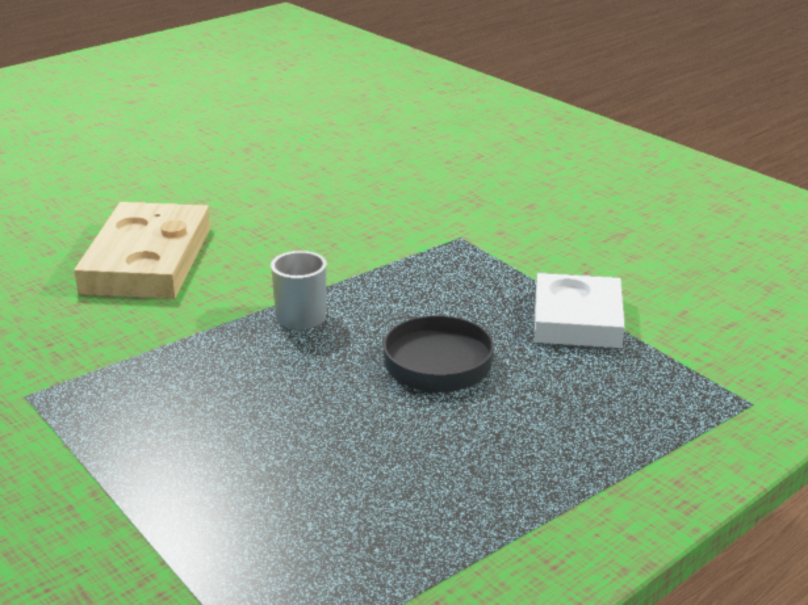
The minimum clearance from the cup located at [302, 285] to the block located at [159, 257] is 3.7 inches.
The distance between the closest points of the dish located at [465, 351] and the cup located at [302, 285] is 2.7 inches.
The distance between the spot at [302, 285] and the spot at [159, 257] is 6.4 inches.
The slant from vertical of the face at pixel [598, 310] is 90 degrees.
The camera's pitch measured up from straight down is 59 degrees.
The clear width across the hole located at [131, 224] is 1.2 inches.
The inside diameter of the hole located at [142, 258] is 1.2 inches.
